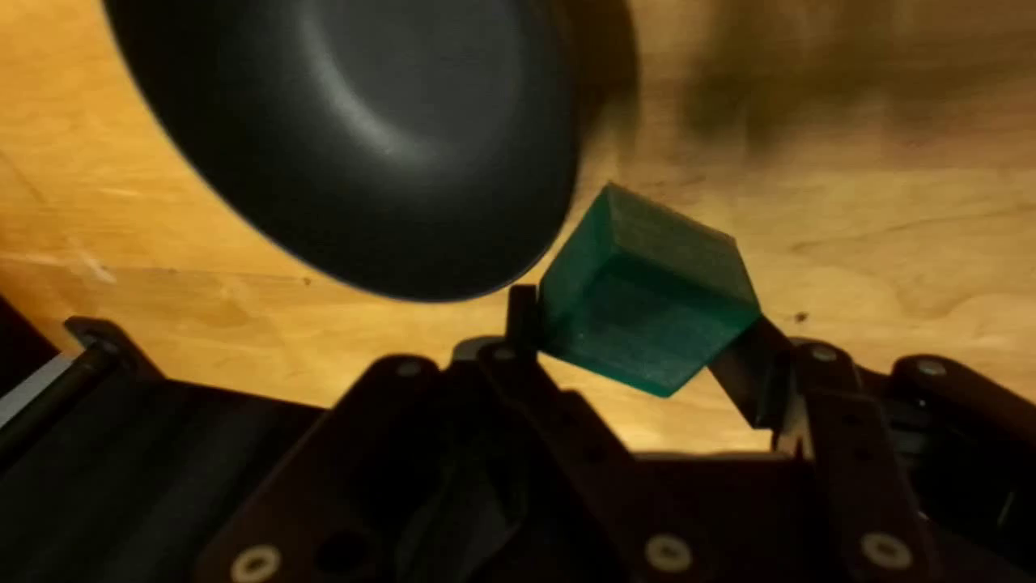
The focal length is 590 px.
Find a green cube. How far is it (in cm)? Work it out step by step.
Position in the image: (649, 302)
Opposite edges: (556, 257), (735, 337)
Size in the image = sqrt((735 - 556)**2 + (337 - 257)**2) = 196 px
Real size ~ 4.8 cm
Depth = focal length * real size / size in the image = 590 * 4.8 / 196 = 14.4 cm
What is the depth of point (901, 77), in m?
0.19
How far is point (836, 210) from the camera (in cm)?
22.6
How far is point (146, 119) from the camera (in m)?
0.35
